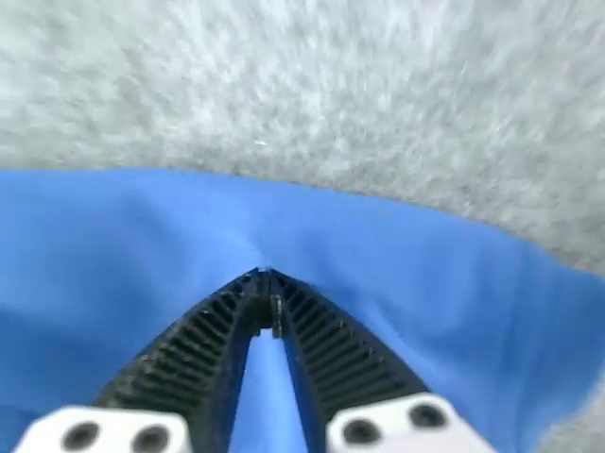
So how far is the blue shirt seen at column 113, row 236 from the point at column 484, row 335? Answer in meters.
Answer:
0.123m
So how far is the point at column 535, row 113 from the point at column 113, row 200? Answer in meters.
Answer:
0.127m
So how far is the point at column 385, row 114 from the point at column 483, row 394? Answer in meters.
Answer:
0.100m
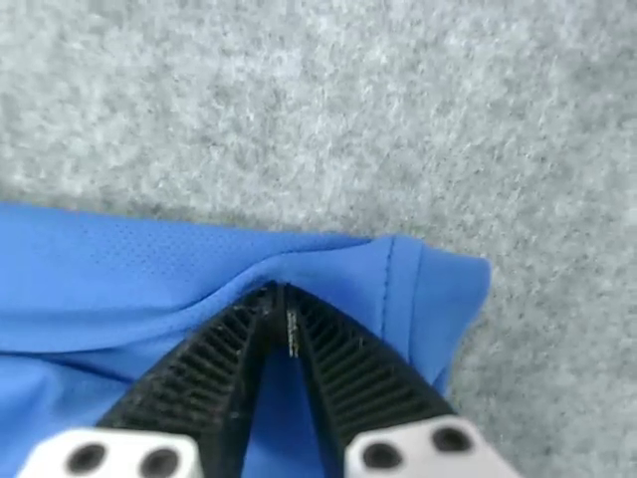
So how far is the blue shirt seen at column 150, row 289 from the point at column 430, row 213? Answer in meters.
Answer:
0.086m
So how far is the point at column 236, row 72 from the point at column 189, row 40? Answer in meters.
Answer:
0.015m
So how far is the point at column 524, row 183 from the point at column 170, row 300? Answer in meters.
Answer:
0.111m
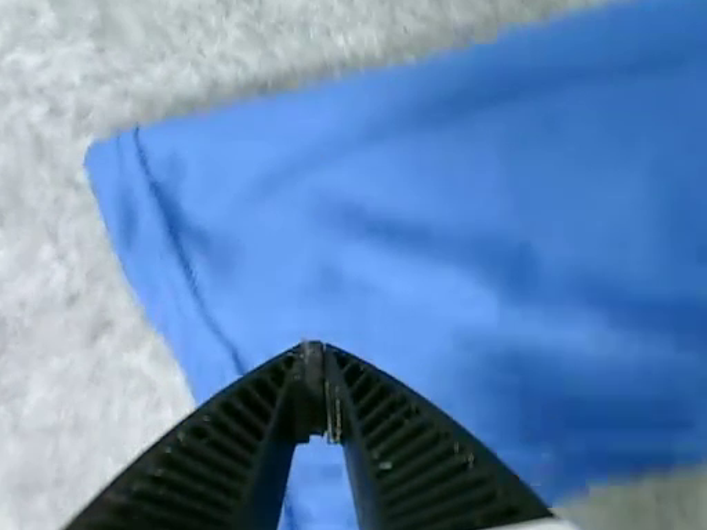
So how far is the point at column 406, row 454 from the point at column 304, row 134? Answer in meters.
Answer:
0.118m
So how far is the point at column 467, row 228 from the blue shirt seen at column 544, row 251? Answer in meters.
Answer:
0.026m
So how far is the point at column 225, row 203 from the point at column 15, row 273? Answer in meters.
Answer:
0.074m
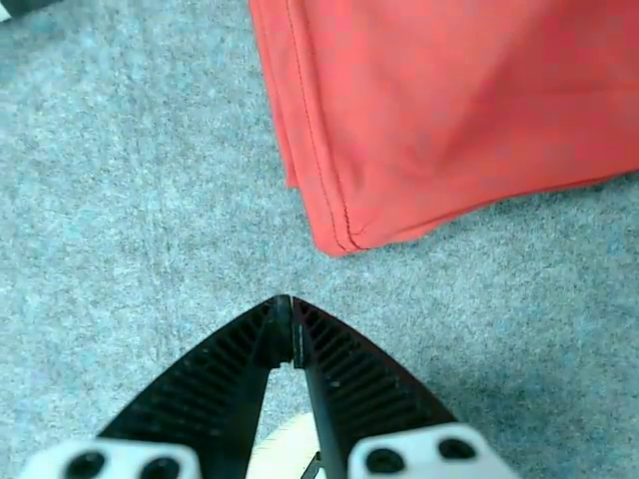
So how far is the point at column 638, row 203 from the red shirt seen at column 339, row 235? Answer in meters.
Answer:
0.133m
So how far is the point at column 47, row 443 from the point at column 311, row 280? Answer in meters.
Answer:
0.184m
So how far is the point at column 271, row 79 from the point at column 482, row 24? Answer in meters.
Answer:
0.091m
